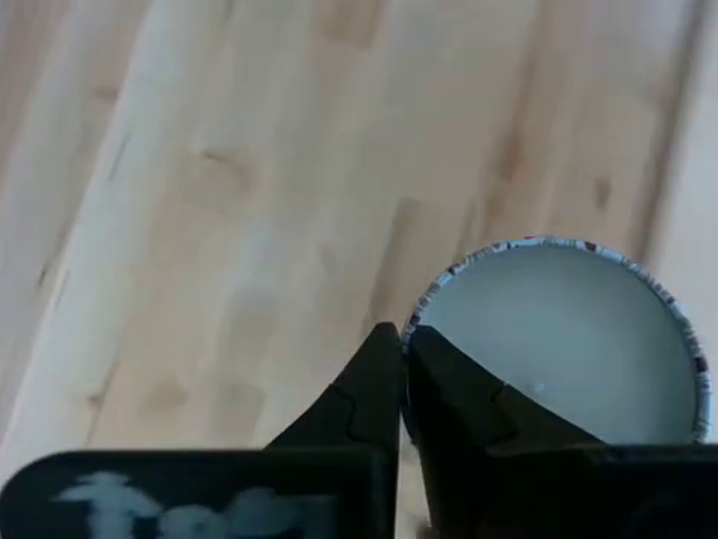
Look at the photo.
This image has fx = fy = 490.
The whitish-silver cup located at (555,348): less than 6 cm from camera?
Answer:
no
